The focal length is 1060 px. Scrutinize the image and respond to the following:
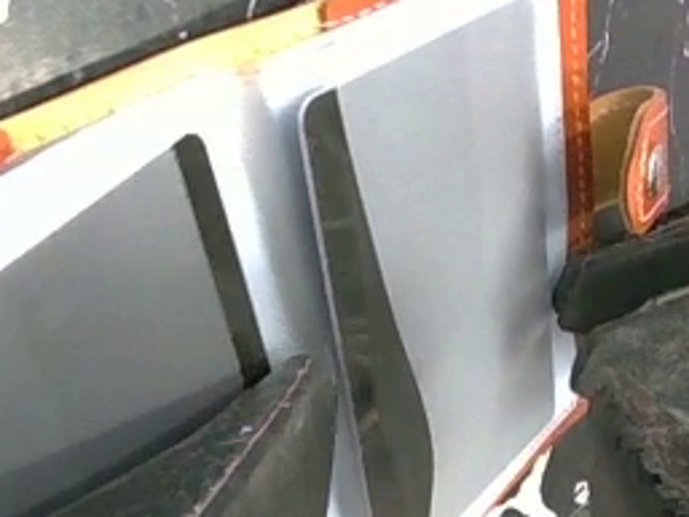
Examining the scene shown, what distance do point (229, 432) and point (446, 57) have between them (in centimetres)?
6.8

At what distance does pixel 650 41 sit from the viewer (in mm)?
207

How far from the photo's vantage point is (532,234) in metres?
0.18

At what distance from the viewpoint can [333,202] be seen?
0.473 feet

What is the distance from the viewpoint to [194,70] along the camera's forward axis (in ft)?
0.44

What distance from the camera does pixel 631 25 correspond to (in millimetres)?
202

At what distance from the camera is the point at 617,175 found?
0.19m

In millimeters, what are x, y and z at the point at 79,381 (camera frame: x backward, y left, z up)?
(-123, 30, -14)

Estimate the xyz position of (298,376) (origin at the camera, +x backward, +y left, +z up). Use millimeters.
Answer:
(-139, 6, -15)

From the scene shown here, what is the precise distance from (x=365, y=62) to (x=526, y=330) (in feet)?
0.21

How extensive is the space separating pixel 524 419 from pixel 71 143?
0.10 meters

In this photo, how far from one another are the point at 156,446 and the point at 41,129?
41 mm

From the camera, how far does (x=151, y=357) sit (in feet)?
0.43

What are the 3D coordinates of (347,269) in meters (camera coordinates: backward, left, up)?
(-0.149, -0.001, -0.002)

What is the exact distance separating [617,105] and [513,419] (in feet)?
0.20

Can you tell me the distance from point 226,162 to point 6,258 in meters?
0.03

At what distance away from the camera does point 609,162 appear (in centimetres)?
18.7

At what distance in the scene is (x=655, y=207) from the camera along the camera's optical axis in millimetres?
195
